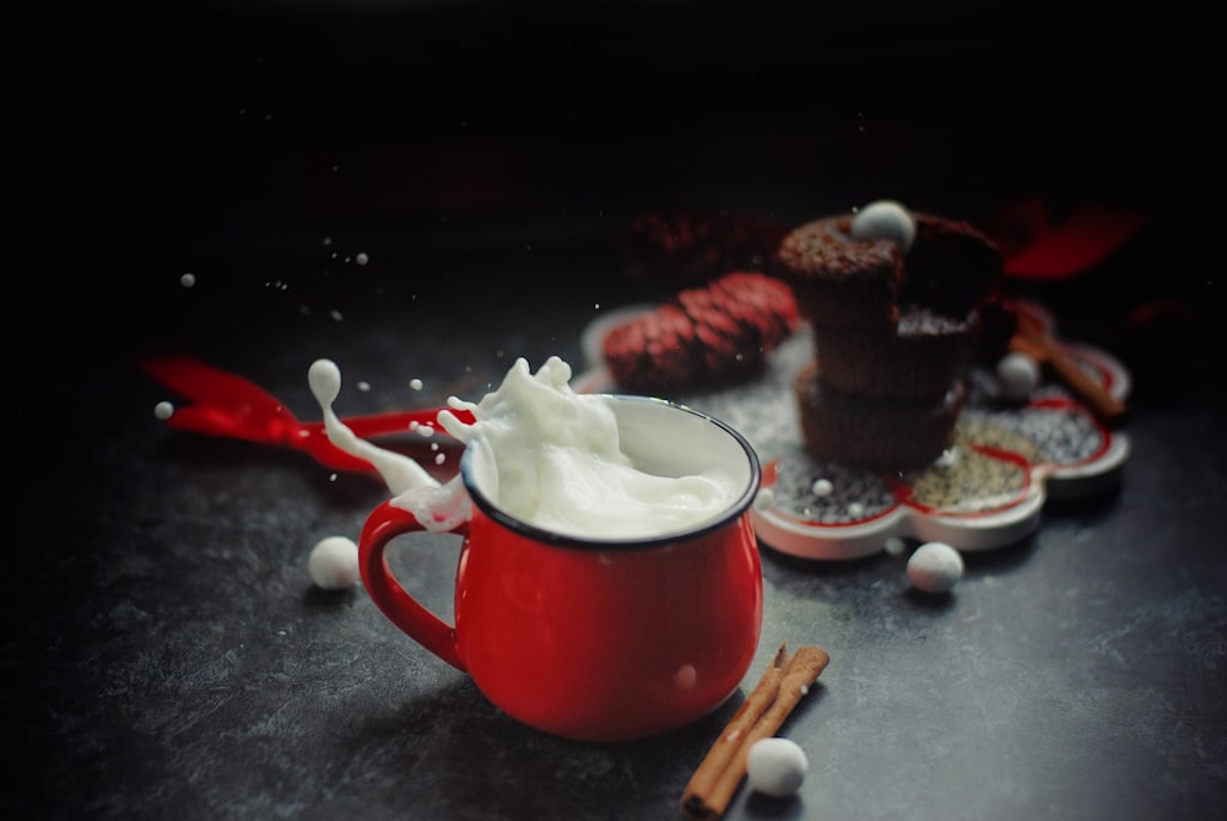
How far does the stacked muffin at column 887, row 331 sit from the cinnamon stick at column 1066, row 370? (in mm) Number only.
116
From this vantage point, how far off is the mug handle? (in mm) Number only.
482
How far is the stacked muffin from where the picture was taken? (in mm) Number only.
569
